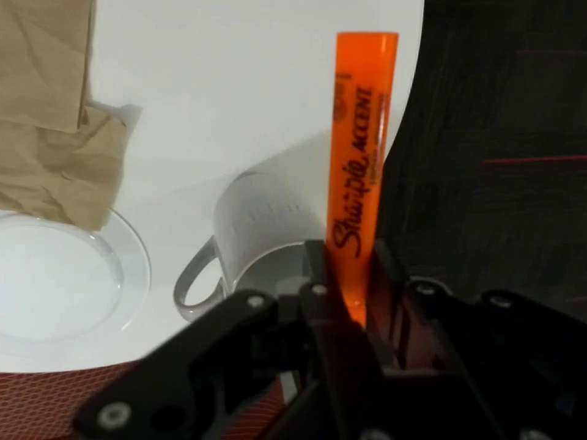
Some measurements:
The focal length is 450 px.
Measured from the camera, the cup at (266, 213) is 34 cm away.
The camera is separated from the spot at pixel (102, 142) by 35 cm.
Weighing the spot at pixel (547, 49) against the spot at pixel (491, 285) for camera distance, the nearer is the spot at pixel (547, 49).
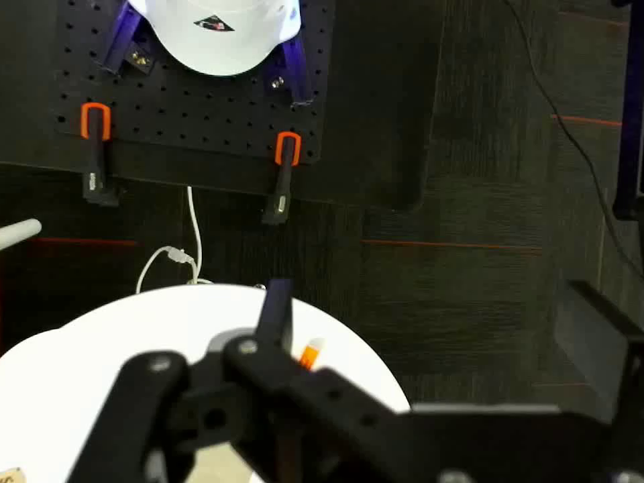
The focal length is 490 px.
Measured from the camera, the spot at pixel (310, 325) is 64 cm away.
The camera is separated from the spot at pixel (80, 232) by 124 cm.
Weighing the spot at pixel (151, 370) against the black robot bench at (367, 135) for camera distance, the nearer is the spot at pixel (151, 370).
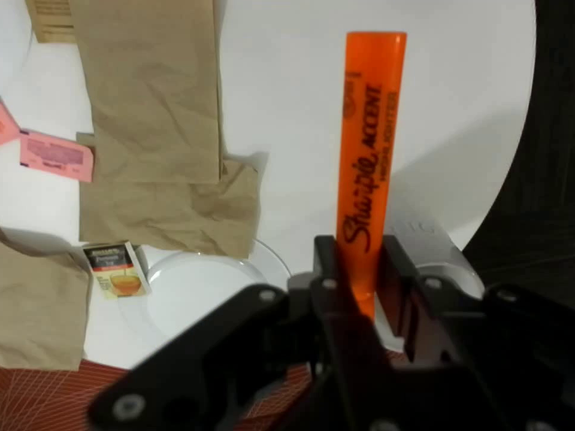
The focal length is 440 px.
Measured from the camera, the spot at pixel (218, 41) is 34 cm away.
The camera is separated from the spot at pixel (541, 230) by 134 cm.
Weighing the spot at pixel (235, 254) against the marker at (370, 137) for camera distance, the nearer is the marker at (370, 137).
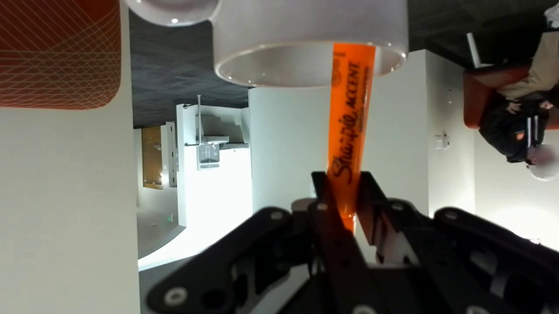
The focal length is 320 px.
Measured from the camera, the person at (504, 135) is 283 cm away.
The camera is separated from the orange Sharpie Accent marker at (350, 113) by 14 cm.
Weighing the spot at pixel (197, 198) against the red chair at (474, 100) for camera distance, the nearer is the red chair at (474, 100).
